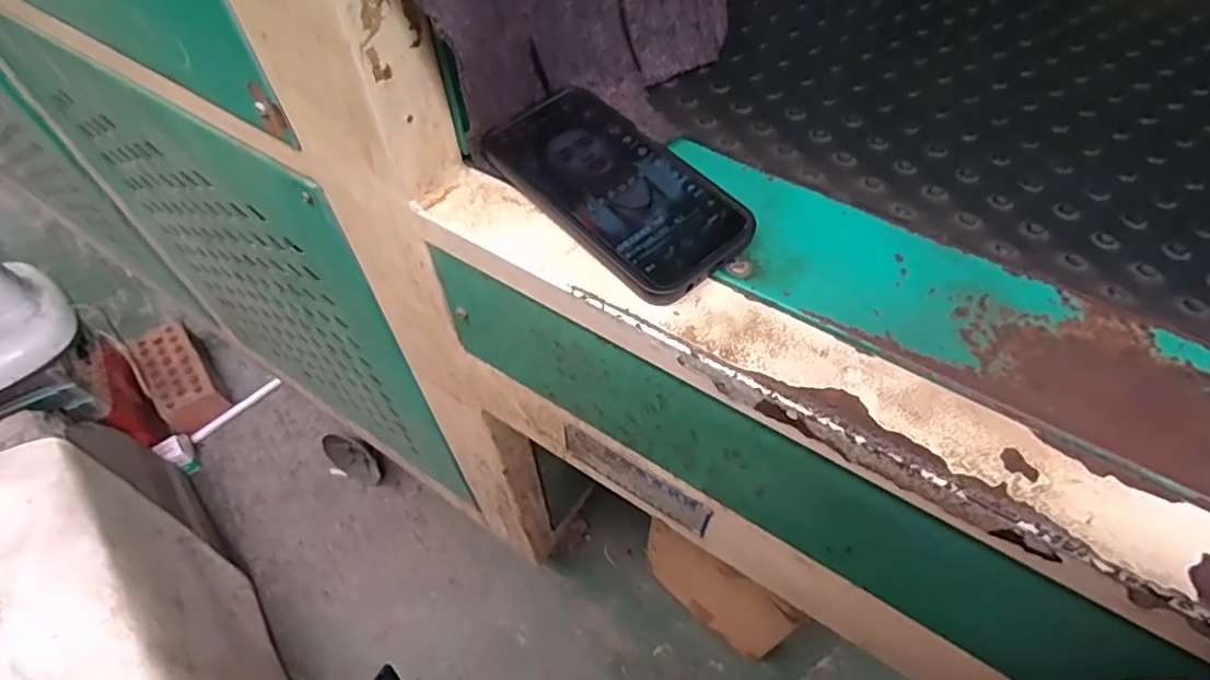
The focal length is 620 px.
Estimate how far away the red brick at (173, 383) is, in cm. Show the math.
Opposite edges: (150, 328), (206, 424)
Physical size across the view ≈ 23.7 cm
Size in the image = √((206 − 150)² + (424 − 328)²) = 111 px
Depth = focal length × physical size / size in the image = 620 × 23.7 / 111 = 132.4 cm
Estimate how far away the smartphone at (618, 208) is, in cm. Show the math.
Opposite edges: (530, 108), (714, 270)
Physical size across the view ≈ 14.4 cm
Size in the image = √((714 − 530)² + (270 − 108)²) = 245 px
Depth = focal length × physical size / size in the image = 620 × 14.4 / 245 = 36.4 cm
